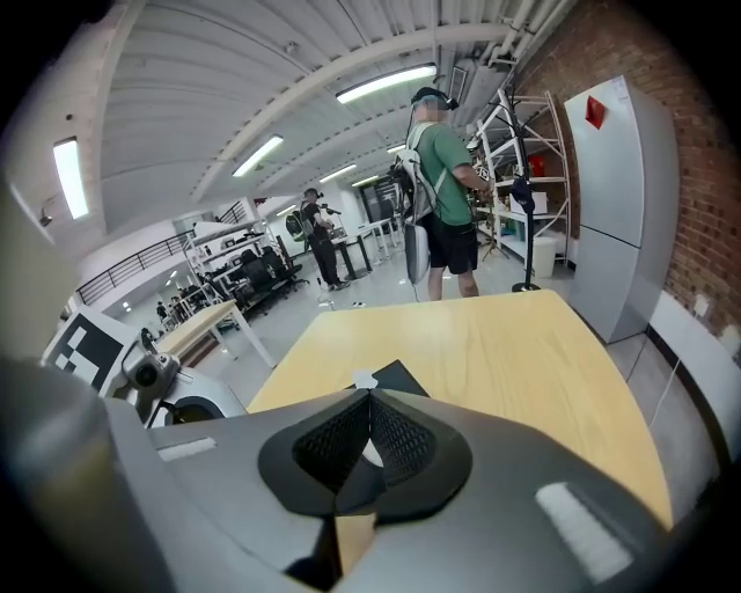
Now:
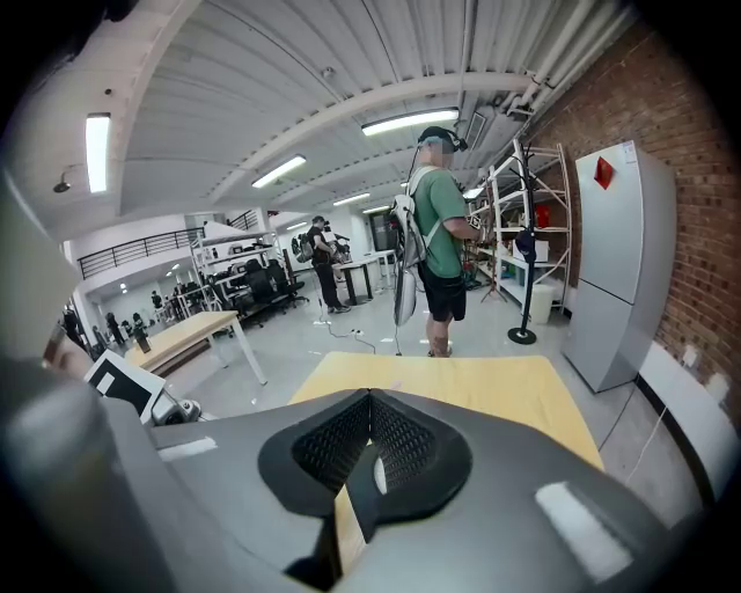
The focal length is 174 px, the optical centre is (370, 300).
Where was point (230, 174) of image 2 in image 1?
[209, 168]
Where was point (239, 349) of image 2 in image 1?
[245, 339]
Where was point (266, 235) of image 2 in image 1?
[257, 224]
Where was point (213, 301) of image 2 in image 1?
[215, 298]
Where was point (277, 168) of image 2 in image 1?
[255, 152]
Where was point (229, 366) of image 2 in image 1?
[239, 357]
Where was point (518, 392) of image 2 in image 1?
[527, 327]
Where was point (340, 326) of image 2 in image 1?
[342, 301]
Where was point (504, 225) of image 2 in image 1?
[499, 179]
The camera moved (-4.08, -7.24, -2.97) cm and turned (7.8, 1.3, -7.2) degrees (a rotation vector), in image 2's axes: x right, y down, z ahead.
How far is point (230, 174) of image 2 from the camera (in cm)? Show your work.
Same point in image 1: (209, 168)
Lens distortion: too large to triangulate
Depth by eye ≈ 215.1 cm
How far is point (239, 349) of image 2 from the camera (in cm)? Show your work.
Same point in image 1: (245, 339)
Lens distortion: too large to triangulate
Depth by eye ≈ 215.5 cm
